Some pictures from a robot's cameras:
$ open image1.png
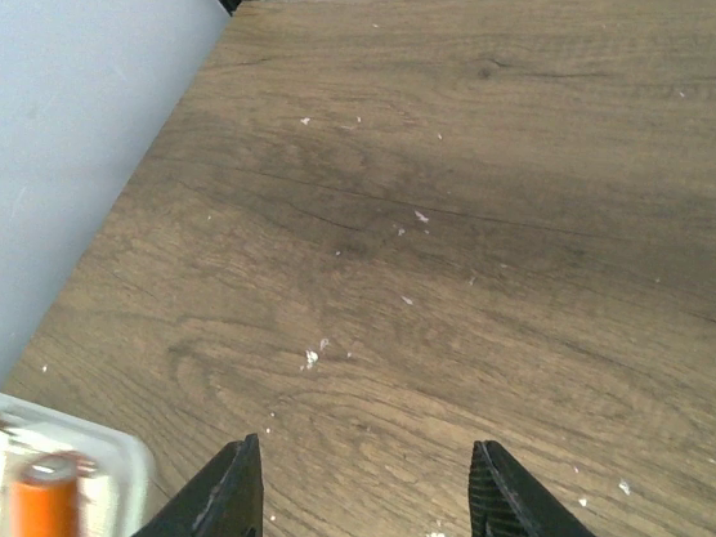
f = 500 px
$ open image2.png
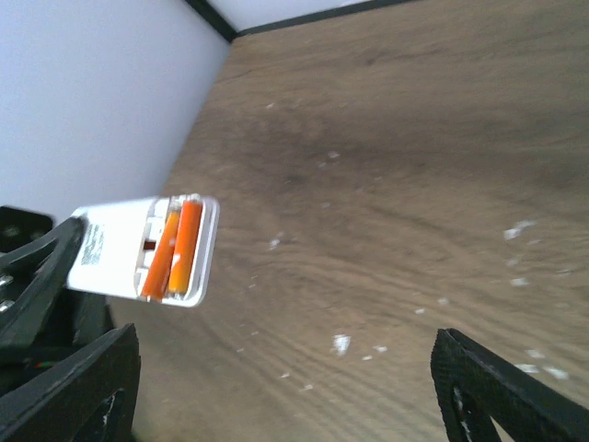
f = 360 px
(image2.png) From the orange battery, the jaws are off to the right as seen in the photo.
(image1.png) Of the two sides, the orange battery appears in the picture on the left.
